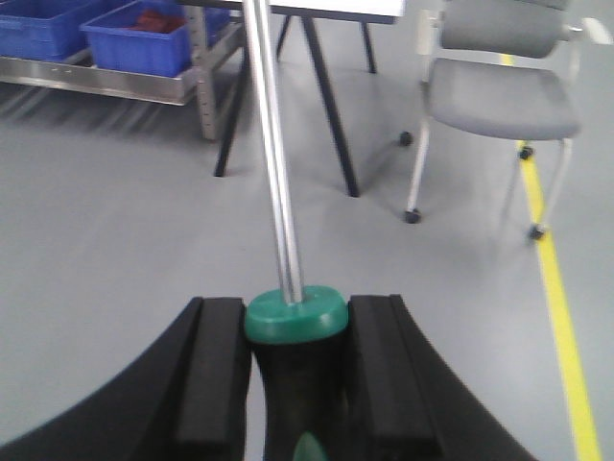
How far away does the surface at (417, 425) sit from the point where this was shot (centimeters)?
About 7.3cm.

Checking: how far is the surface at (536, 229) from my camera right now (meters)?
The depth is 1.653m.

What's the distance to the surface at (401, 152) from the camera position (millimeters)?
Its depth is about 2019mm.

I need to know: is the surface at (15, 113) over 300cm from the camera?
No.

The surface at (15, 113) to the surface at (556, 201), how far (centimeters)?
About 231.5cm, straight-line.

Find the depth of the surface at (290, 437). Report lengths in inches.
It's 4.2in away.

